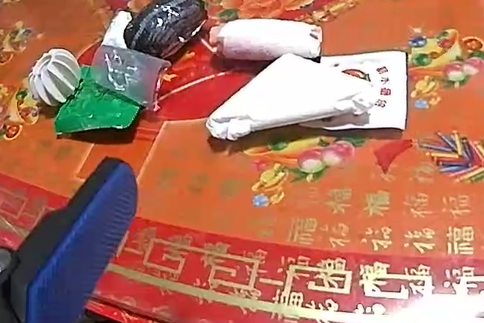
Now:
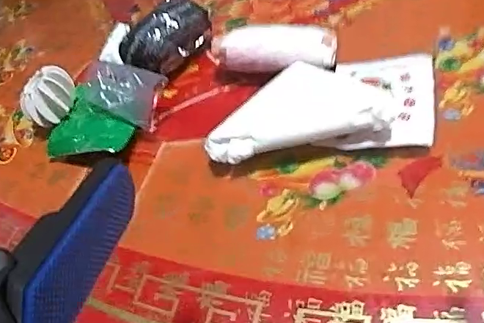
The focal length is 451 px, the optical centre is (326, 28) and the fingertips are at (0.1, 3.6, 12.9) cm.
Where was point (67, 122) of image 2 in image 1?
[73, 102]
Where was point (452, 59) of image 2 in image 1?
[424, 55]
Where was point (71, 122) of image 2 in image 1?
[77, 102]
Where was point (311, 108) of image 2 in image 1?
[300, 94]
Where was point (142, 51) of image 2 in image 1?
[146, 37]
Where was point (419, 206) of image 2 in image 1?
[392, 181]
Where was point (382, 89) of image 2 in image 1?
[362, 79]
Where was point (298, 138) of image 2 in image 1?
[288, 119]
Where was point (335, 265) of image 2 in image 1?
[320, 228]
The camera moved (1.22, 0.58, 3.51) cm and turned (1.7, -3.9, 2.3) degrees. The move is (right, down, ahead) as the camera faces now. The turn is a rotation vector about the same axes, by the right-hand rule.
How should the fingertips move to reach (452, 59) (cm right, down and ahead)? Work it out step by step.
In image 1: (424, 55)
Lens distortion: small
Without the rotation = (424, 55) rotated by (-1.7, 3.9, -2.3) degrees = (458, 64)
Disparity in x = 458 - 452 = 6 px, too small to triangulate
Depth by eye ≈ 27.9 cm
Right of the camera ≈ 8.1 cm
Down from the camera ≈ 1.9 cm
From the fingertips = (right, down, depth) - fingertips = (8.1, 1.9, 27.9) - (0.1, 3.6, 12.9) = (8.0, -1.7, 15.0) cm
If I closed now, would that point be between the fingertips? no
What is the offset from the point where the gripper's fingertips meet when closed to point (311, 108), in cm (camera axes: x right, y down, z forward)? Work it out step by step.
In image 1: (300, 94)
Lens distortion: small
Without the rotation = (300, 94) rotated by (-1.7, 3.9, -2.3) degrees = (334, 108)
Disparity in x = 334 - 311 = 23 px
Pixels from centre = 334 - 326 = 8 px
Depth = (focal length * move right - pixels from centre * move ahead) / disparity = (451 * 1.22 - 8 * 3.51) / 23 = (550.22 - 28.08) / 23 = 522.14 / 23 = 22.7 cm
Right of the camera = (x - centre x) * depth / focal length = (311 - 326) * 22.7 / 451 = -0.8 cm
Down from the camera = (y - centre y) * depth / focal length = (108 - 28) * 22.7 / 451 = 4.0 cm
From the fingertips = (right, down, depth) - fingertips = (-0.8, 4.0, 22.7) - (0.1, 3.6, 12.9) = (-0.9, 0.4, 9.8) cm
If I closed now, would that point be between the fingertips? no
